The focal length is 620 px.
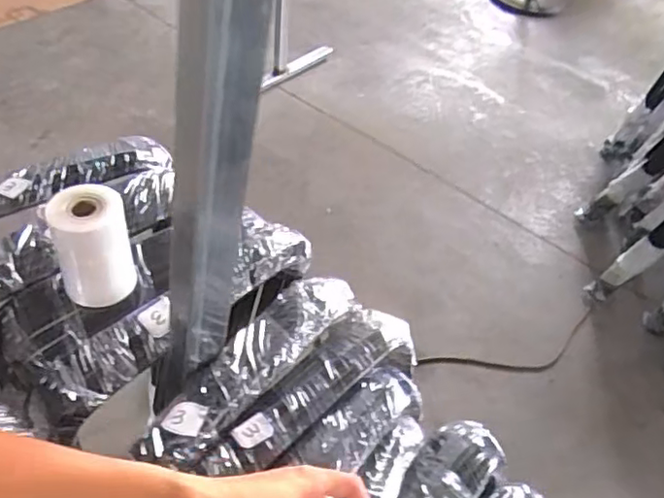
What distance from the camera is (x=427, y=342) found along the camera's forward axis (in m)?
1.651

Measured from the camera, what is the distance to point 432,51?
265.7 cm

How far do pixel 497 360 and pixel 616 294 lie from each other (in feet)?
1.545

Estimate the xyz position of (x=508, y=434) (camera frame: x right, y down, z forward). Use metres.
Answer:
(0.420, 0.445, 1.522)

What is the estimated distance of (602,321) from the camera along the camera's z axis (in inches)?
71.55

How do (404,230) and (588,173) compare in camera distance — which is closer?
(404,230)

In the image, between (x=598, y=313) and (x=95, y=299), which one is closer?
(x=95, y=299)

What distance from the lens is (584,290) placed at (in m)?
1.877

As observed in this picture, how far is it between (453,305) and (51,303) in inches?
51.60

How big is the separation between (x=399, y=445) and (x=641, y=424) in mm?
1246

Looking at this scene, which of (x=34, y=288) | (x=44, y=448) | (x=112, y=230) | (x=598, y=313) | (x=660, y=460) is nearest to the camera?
(x=44, y=448)

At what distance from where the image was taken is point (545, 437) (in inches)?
60.30

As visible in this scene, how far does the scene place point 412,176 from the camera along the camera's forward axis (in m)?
2.116

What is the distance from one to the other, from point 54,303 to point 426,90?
208.0cm

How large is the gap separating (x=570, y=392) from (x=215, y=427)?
4.359ft

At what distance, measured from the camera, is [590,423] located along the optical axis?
158.1cm

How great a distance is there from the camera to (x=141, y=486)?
14.22 inches

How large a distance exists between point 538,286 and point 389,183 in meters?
0.556

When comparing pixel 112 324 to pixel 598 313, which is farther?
pixel 598 313

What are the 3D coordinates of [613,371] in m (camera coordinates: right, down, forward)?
(0.741, 0.325, 1.706)

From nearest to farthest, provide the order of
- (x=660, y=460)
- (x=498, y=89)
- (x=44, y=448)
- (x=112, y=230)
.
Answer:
(x=44, y=448) < (x=112, y=230) < (x=660, y=460) < (x=498, y=89)

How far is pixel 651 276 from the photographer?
6.543 ft

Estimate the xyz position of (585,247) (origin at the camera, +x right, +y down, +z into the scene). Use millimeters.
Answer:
(842, -6, 2143)
